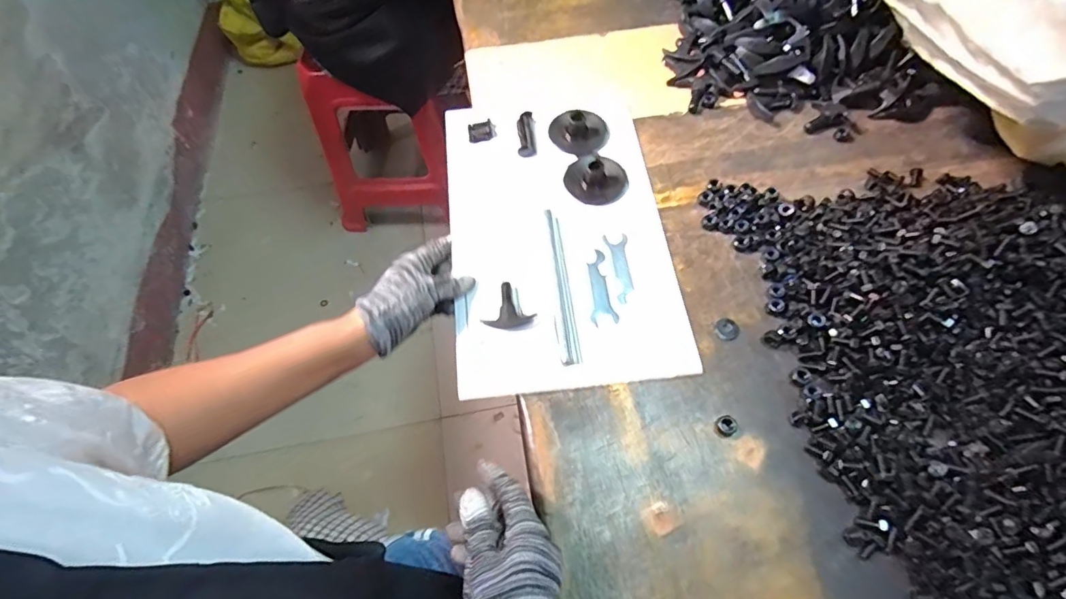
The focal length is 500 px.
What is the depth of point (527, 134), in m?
0.584
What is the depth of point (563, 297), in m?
0.490
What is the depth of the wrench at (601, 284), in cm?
50.2
